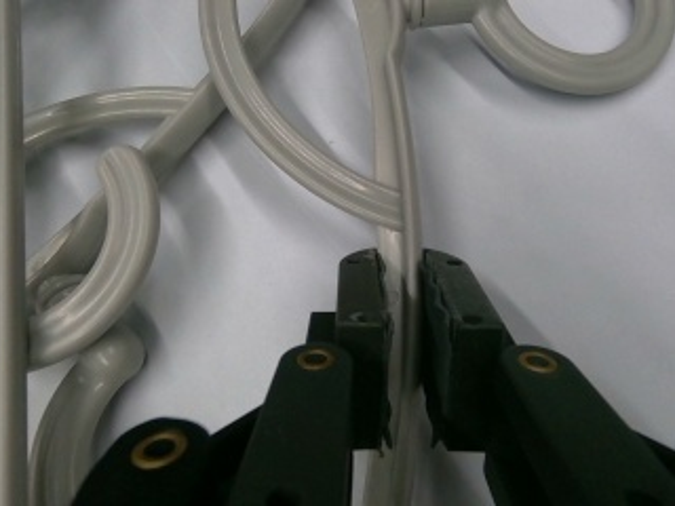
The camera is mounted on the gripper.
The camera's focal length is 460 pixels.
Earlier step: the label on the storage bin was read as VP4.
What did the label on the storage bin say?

VP4

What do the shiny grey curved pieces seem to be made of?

They seem to be made of plastic.

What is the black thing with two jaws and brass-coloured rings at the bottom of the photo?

A gripper

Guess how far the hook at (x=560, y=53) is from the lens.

11.7cm

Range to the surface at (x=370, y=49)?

10.1cm

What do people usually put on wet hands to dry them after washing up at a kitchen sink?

A towel

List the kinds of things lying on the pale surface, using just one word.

Hangers

